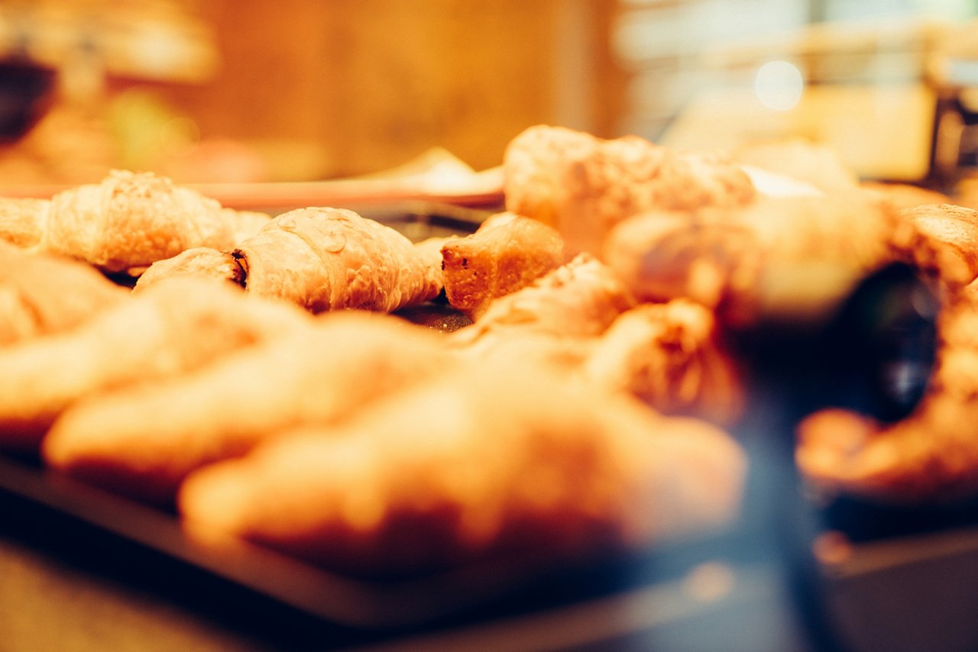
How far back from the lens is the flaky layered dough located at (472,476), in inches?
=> 12.4in
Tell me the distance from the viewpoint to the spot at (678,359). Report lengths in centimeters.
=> 38.4cm
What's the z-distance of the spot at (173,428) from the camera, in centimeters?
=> 34.9cm
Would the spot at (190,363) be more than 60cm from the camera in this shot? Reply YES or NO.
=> NO
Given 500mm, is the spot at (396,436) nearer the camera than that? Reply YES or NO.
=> YES
